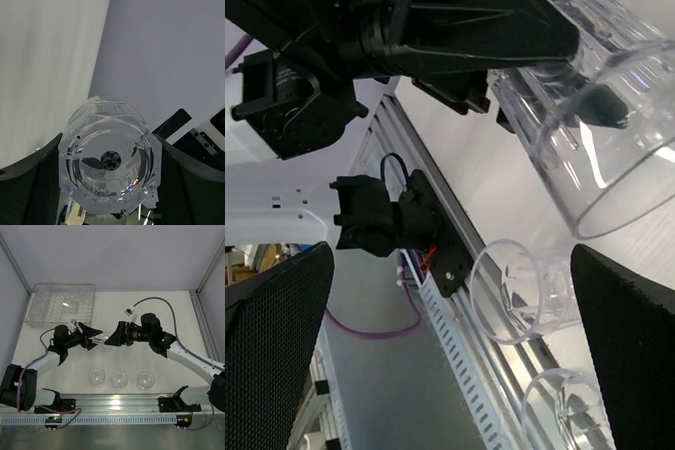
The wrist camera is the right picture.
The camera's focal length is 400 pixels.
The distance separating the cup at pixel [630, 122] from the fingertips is 79 millimeters.
